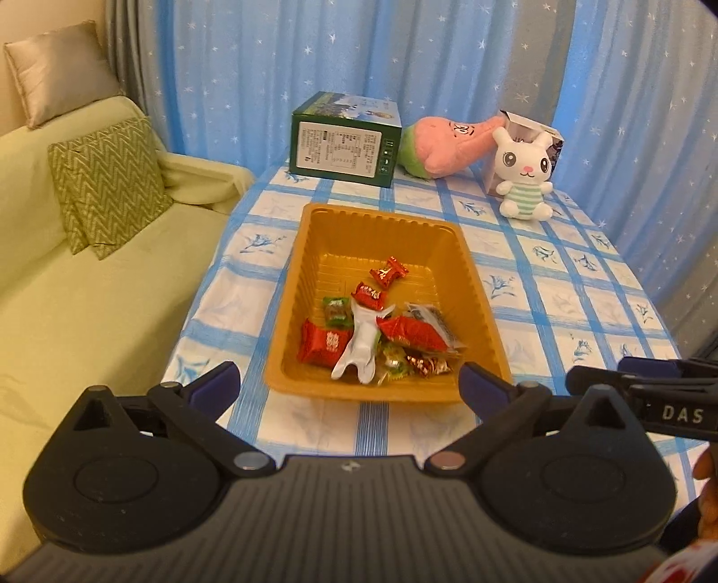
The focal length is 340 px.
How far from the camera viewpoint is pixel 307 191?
1.933 ft

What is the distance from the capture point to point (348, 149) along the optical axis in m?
0.59

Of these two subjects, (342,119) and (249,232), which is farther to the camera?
(342,119)

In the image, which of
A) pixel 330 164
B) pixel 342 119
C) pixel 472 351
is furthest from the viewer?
pixel 330 164

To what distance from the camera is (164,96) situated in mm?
1023

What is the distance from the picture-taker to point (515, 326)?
412 mm

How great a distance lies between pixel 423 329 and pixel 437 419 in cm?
9.2

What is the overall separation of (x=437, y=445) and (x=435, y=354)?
0.09 meters

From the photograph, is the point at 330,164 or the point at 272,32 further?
the point at 272,32

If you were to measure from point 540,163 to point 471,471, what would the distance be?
2.176ft

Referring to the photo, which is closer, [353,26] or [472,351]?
[472,351]

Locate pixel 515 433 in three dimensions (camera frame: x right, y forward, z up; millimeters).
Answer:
(40, 68, -36)

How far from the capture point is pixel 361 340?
0.33 m

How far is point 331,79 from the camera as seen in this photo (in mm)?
841

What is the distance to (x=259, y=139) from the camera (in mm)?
1089

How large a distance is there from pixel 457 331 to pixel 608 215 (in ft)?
2.76

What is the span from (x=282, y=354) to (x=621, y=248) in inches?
42.45

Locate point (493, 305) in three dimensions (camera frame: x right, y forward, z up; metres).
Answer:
(0.199, 0.436, -0.030)

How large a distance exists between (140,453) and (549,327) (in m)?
0.49

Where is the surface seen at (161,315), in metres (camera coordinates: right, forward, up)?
(-0.492, 0.775, -0.081)

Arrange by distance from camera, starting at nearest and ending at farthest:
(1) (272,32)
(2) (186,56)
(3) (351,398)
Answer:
(3) (351,398) → (1) (272,32) → (2) (186,56)

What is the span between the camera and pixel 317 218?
0.43m

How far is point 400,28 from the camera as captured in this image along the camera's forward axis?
71.4cm
